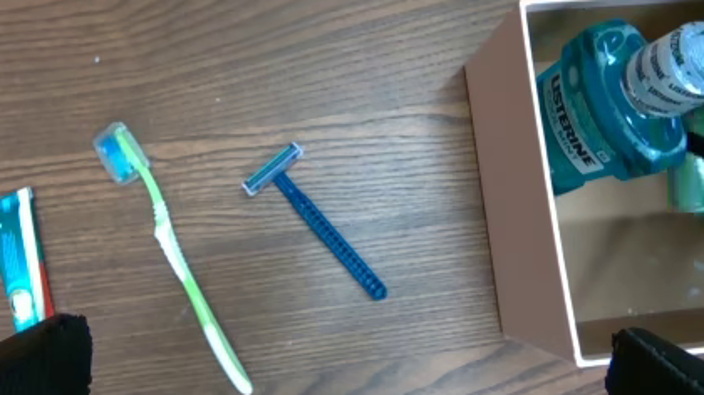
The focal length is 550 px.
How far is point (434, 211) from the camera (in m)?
0.365
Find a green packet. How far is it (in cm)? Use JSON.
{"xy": [7, 213], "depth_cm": 33.6}
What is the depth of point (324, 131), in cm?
36.9
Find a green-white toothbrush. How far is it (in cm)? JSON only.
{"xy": [119, 151], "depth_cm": 34.6}
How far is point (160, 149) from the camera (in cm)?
35.9
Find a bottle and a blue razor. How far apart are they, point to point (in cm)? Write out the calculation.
Bottle: pixel (622, 84), depth ≈ 24.2 cm
Blue razor: pixel (272, 174), depth ≈ 34.7 cm
Difference in the image plane ≈ 17.6 cm
Depth difference = 34.7 - 24.2 = 10.5 cm
Total distance = √(difference in the image plane² + depth difference²) = √(17.6² + 10.5²) = 20.5 cm
